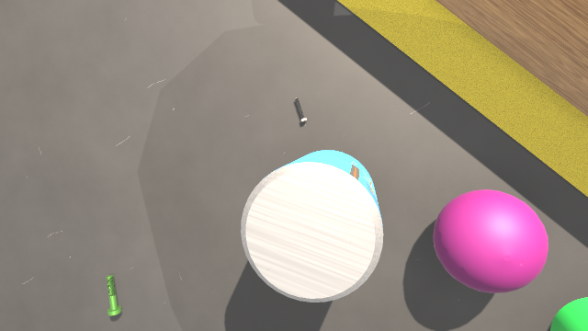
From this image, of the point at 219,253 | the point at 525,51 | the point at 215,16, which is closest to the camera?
the point at 215,16

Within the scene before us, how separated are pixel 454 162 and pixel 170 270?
257mm

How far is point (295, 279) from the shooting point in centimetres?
18.3

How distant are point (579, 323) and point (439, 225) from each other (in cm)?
11.6

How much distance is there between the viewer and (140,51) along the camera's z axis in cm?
30.4

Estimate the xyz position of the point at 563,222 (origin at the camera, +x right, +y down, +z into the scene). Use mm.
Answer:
(195, 41, 257)

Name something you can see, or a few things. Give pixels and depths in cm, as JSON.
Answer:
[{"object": "can", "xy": [314, 227], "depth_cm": 17.8}, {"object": "bolt", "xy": [299, 110], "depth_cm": 28.1}, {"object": "ball", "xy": [491, 241], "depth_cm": 20.6}]

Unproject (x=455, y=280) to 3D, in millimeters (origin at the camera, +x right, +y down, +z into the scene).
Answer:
(125, 89, 275)

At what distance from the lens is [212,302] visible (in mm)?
316

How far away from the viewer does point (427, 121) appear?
0.267m

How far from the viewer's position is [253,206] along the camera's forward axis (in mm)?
183

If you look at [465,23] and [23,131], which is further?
[465,23]

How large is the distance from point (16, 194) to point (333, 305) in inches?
12.46

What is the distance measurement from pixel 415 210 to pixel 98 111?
0.284m

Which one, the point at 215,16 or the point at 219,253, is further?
the point at 219,253

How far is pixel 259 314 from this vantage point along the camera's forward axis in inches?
12.15

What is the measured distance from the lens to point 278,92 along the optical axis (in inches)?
11.24

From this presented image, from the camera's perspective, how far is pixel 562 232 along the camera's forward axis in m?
0.258
